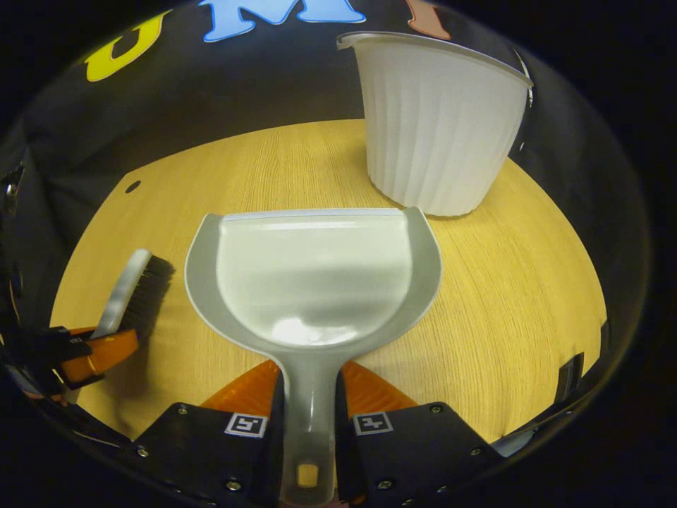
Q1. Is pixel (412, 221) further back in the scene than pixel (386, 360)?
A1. yes

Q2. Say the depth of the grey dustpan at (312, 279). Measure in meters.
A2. 0.177m

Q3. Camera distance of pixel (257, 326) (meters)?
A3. 0.153m

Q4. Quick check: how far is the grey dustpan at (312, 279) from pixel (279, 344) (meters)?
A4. 0.064m

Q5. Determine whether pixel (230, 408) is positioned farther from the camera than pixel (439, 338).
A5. no

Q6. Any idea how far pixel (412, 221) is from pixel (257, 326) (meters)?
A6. 0.167m

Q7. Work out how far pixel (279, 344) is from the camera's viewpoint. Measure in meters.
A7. 0.145m

